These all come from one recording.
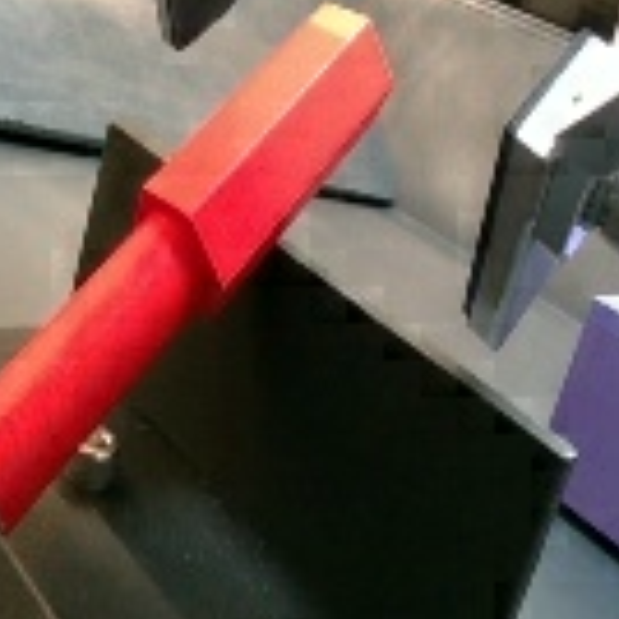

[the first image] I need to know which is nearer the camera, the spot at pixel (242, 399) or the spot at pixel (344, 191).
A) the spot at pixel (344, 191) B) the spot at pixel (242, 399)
B) the spot at pixel (242, 399)
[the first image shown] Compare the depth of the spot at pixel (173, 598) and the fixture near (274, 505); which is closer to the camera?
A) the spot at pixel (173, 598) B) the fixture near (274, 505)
A) the spot at pixel (173, 598)
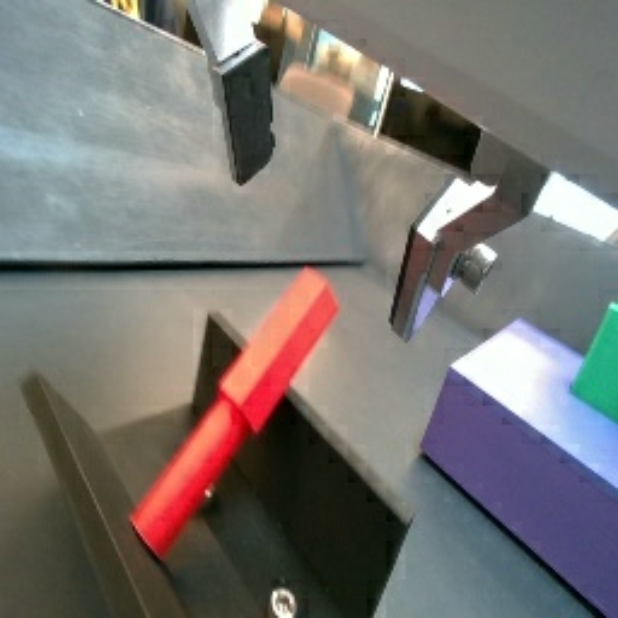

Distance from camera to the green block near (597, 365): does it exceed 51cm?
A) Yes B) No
B) No
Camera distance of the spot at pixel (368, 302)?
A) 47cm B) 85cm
A) 47cm
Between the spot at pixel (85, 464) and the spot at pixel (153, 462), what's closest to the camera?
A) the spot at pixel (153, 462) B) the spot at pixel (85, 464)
B) the spot at pixel (85, 464)
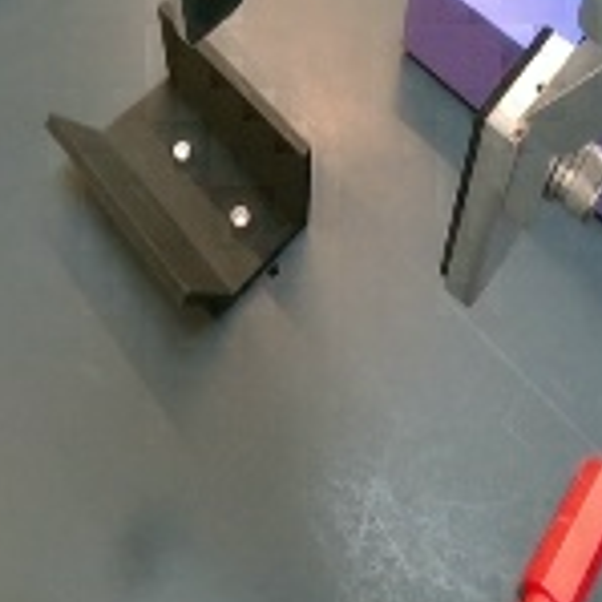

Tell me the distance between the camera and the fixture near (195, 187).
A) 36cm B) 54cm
A) 36cm
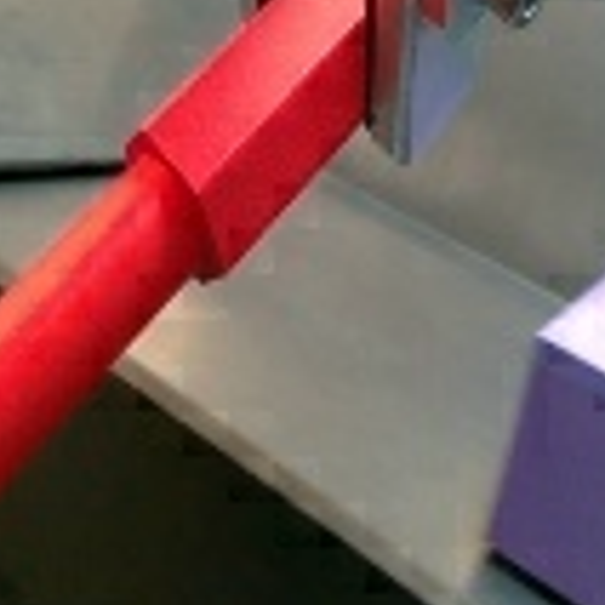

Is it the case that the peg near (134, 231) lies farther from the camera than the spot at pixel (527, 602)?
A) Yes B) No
B) No
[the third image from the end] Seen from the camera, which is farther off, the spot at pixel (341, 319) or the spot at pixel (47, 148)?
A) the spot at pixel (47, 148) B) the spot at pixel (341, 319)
B) the spot at pixel (341, 319)
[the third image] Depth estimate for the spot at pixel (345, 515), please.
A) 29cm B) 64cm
A) 29cm
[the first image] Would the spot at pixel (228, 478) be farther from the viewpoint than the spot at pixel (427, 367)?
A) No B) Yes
B) Yes
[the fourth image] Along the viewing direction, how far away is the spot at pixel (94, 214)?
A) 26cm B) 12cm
B) 12cm
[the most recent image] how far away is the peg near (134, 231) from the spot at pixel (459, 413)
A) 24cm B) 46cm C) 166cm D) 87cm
A) 24cm
